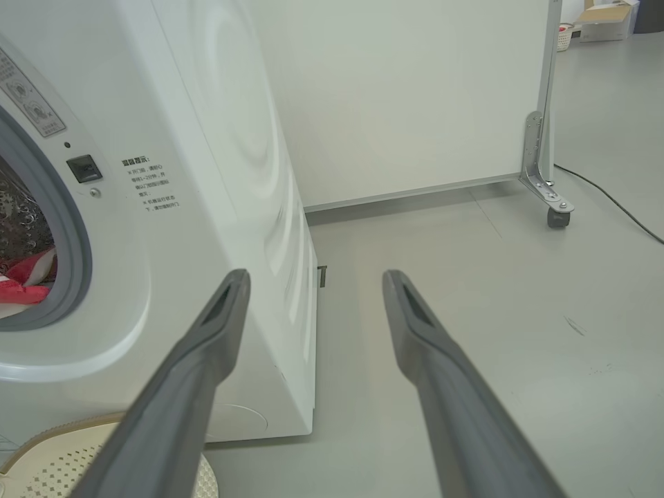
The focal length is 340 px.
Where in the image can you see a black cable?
(643, 227)

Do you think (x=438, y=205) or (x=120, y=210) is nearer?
(x=120, y=210)

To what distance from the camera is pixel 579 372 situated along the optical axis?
1.655 ft

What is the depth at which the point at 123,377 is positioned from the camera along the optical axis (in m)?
0.371

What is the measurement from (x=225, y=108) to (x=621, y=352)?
626 millimetres

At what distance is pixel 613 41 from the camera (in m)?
2.053

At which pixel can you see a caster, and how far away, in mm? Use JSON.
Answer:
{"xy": [559, 220], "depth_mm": 760}

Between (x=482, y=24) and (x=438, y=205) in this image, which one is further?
(x=438, y=205)

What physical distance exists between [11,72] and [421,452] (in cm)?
56.2

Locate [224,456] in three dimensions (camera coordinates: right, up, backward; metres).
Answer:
(-0.156, -0.302, -0.479)

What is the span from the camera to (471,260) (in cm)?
74.1

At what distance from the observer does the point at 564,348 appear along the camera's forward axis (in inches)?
21.22

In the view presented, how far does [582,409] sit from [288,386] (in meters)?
0.386

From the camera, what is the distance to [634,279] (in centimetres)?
62.2

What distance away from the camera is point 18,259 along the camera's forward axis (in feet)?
1.387

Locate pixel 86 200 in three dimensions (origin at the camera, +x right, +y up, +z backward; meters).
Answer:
(-0.200, 0.040, -0.259)

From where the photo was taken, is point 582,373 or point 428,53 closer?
point 582,373

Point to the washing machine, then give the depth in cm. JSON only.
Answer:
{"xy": [192, 207], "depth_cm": 25.0}

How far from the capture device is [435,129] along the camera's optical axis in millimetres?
800

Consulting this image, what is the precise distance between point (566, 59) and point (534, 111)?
154.3cm
